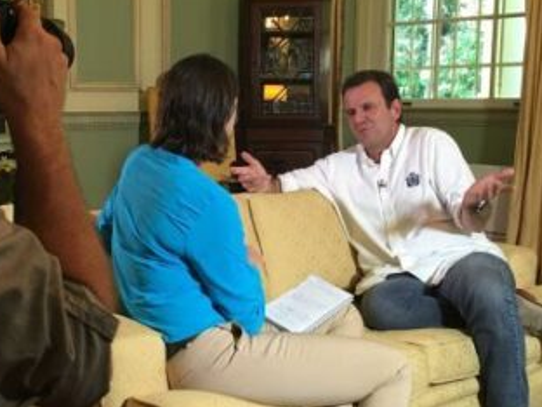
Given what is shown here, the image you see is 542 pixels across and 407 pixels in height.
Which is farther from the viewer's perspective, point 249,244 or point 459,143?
point 459,143

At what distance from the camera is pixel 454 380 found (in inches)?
88.5

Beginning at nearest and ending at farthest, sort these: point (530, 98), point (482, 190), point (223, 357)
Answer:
1. point (223, 357)
2. point (482, 190)
3. point (530, 98)

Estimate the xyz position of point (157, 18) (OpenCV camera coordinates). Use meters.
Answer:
(-0.66, -1.08, 4.73)

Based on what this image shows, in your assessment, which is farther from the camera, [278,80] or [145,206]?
[278,80]

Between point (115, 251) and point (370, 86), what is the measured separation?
3.64 feet

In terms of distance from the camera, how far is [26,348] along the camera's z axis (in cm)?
55

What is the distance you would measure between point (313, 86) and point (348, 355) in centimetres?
323

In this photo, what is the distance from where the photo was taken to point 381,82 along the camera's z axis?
260 centimetres

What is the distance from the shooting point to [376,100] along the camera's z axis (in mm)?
2574

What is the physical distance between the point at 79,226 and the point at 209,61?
1.20 m

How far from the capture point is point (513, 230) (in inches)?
181

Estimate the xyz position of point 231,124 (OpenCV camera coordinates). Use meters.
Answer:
(-0.09, -0.18, 1.87)

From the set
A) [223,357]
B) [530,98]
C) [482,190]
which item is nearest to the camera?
[223,357]

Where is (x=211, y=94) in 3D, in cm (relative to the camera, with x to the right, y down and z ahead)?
(-13, -24, 181)

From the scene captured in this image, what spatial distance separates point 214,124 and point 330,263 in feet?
2.91

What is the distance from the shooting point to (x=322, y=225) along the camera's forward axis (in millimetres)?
2586

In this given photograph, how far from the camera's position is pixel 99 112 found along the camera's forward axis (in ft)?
14.8

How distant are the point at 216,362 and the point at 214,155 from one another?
18.1 inches

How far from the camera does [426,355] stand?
2.16 meters

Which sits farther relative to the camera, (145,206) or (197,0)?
(197,0)

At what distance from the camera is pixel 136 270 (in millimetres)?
1755

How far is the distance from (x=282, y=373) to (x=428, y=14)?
149 inches
